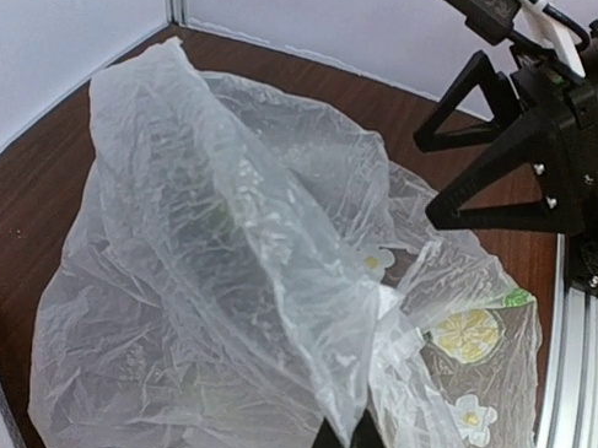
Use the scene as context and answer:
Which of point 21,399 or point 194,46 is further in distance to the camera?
point 194,46

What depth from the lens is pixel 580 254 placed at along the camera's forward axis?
39.7 cm

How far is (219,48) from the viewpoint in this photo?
635 millimetres

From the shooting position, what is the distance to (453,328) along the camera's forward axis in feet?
1.019

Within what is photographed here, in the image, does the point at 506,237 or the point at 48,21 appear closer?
the point at 506,237

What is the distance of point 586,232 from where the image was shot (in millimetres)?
408

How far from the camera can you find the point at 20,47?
1.497 feet

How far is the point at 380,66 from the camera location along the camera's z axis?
633 millimetres

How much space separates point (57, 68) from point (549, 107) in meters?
0.644

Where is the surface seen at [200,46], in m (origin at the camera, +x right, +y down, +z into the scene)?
(-0.170, -0.295, 0.639)

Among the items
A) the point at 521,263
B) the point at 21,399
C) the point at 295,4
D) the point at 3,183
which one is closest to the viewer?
the point at 21,399

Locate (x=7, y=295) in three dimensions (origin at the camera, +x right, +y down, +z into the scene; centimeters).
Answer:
(-29.7, 7.3, 34.8)

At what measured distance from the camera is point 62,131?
495 mm

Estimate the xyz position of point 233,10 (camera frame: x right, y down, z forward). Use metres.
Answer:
(-0.125, -0.383, 0.676)

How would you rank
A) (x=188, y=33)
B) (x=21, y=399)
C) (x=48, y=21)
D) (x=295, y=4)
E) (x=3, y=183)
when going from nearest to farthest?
1. (x=21, y=399)
2. (x=3, y=183)
3. (x=48, y=21)
4. (x=295, y=4)
5. (x=188, y=33)

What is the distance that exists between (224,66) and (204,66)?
1.22 inches

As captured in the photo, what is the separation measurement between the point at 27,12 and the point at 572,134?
630mm

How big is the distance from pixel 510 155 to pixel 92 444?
33.0 cm

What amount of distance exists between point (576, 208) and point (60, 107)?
0.629 metres

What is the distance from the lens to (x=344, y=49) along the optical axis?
64.0 centimetres

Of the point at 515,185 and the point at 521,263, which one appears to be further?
the point at 515,185

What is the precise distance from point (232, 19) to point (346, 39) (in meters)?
0.226

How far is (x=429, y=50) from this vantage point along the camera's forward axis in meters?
0.572
